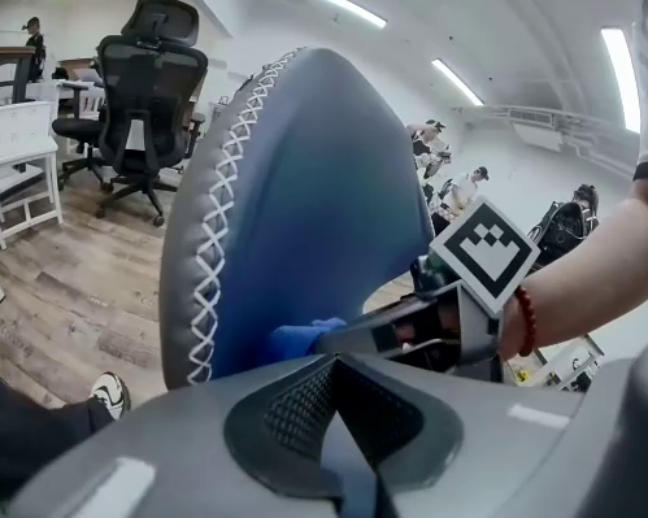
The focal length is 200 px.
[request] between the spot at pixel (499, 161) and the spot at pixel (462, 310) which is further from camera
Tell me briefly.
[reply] That's the spot at pixel (499, 161).
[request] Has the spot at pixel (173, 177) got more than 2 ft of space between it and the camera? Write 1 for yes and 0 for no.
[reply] 1
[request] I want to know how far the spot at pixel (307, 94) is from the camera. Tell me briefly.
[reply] The depth is 0.4 ft.
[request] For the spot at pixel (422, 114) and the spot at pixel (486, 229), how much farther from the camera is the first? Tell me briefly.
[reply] About 11.3 ft further away.
